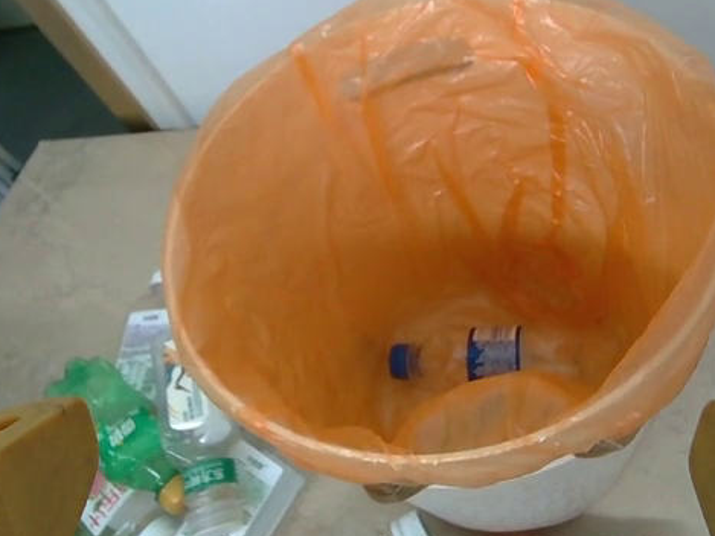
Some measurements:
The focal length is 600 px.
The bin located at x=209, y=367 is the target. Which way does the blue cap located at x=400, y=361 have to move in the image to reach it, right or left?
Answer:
left
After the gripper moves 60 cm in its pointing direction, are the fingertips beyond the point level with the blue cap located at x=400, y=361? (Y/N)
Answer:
Y
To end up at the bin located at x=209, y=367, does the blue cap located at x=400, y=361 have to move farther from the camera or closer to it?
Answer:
closer
